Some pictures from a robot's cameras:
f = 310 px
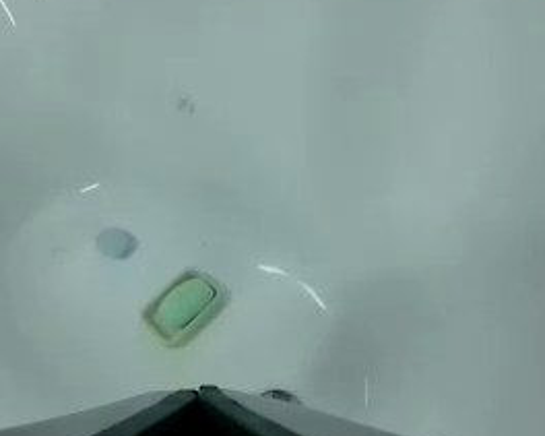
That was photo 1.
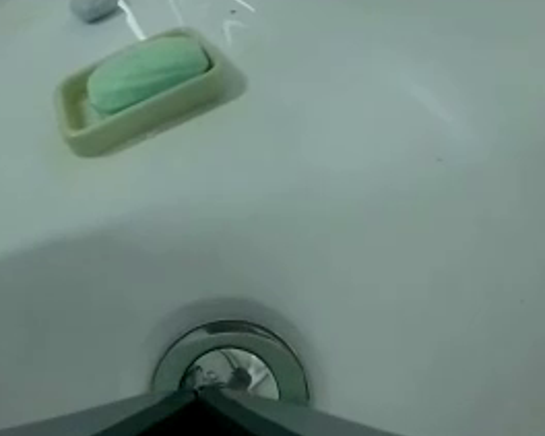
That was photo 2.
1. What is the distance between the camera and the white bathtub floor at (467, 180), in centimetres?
approx. 18.2 cm
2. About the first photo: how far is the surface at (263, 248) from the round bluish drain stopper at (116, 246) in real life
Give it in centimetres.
approx. 27.3 cm
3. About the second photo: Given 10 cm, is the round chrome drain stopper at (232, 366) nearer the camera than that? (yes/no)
no
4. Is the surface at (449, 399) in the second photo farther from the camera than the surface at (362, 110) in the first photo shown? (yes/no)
no
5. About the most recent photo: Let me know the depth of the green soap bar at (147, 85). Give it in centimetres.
approx. 19.3 cm
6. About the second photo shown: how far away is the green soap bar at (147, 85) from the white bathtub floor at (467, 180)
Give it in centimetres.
approx. 21.3 cm
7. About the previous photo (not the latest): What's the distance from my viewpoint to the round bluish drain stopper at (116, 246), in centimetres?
approx. 52.4 cm
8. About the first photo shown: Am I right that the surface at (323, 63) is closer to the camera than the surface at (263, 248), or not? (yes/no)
yes
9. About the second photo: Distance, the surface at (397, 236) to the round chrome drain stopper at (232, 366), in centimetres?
approx. 11.1 cm
